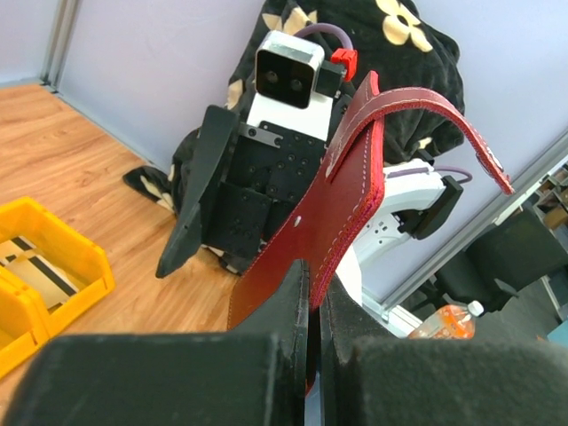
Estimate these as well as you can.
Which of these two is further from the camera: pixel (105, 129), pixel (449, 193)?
pixel (105, 129)
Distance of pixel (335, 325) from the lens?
81 mm
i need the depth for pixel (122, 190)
818 mm
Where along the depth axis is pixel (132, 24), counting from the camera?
880 mm
